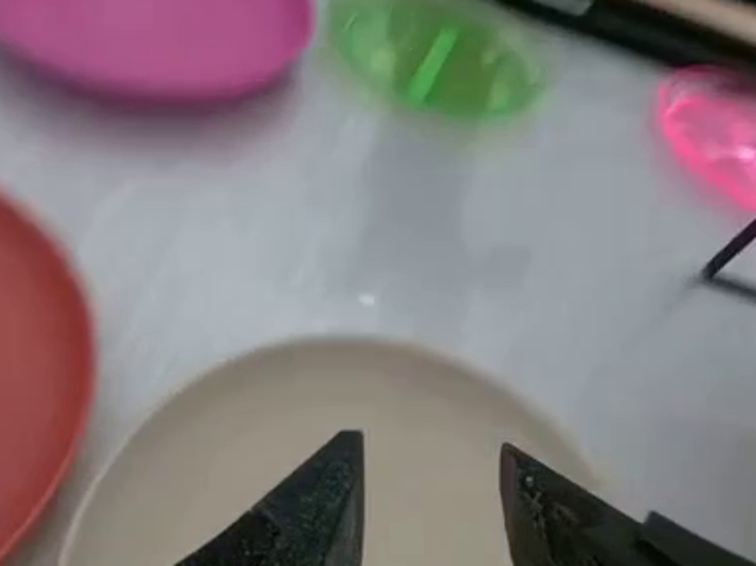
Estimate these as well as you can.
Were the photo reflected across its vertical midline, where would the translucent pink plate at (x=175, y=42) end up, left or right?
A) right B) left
A) right
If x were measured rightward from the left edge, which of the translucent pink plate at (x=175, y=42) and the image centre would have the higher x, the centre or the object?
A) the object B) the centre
B) the centre
